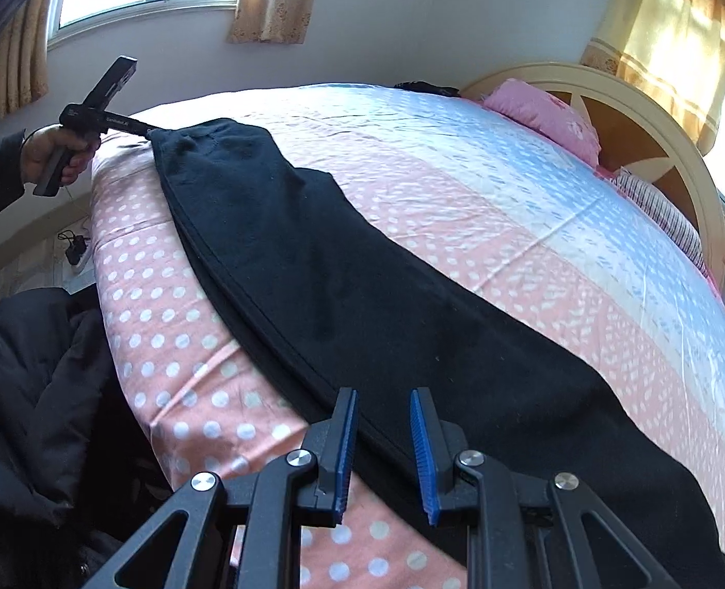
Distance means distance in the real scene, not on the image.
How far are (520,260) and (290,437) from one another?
292mm

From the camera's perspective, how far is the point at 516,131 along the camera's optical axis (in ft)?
3.20

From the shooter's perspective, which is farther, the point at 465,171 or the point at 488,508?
the point at 465,171

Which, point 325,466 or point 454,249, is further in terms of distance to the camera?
point 454,249

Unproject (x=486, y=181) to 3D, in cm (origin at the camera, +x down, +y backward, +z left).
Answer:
(-18.2, -45.5, -19.4)

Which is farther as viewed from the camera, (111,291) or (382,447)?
(111,291)

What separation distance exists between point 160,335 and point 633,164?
1941 mm

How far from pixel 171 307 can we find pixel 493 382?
8.58 inches

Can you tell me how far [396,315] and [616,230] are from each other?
668 mm

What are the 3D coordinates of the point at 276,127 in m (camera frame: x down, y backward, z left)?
(-0.273, -0.454, 0.142)

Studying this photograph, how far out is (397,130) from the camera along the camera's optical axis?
21.46 inches

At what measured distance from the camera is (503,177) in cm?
49.5

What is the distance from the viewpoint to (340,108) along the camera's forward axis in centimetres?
59.8

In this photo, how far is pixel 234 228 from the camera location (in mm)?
236

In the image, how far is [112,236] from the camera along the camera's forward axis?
222 millimetres

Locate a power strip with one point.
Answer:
[79, 261]

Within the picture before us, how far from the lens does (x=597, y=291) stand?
0.32 m

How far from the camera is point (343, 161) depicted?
0.40m
